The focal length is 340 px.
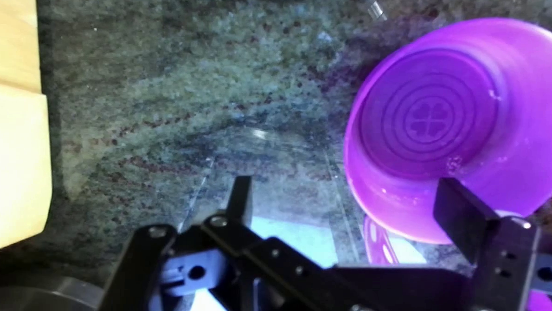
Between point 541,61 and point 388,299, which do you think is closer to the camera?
point 388,299

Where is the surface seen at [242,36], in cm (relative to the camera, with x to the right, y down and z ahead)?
(-1.9, -6.8, 19.4)

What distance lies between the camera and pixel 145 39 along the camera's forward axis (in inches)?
7.70

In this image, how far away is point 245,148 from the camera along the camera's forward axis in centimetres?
22.2

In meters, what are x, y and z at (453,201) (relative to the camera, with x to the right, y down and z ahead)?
(0.075, 0.019, 0.143)

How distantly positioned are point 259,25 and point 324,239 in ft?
0.506

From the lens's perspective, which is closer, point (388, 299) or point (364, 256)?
point (388, 299)

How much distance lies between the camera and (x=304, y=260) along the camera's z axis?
8.9 centimetres

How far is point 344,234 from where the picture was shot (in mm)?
249

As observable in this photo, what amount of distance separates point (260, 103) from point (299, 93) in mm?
25

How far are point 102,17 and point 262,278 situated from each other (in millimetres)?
177

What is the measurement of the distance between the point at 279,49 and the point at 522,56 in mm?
127

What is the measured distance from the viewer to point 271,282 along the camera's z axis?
85 mm

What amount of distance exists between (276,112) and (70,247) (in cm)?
18.6

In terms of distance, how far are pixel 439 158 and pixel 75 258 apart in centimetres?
27.2

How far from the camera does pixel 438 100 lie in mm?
205

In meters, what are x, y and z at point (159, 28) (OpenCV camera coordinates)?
(-0.066, -0.072, 0.193)

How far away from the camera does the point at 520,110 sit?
7.75 inches

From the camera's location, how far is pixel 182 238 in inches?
4.46

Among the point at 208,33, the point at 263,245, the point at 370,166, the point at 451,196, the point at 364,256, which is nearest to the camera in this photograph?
the point at 263,245

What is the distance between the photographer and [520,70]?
0.182 m

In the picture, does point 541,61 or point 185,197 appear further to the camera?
point 185,197

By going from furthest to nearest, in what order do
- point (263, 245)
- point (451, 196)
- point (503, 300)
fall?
point (451, 196)
point (263, 245)
point (503, 300)
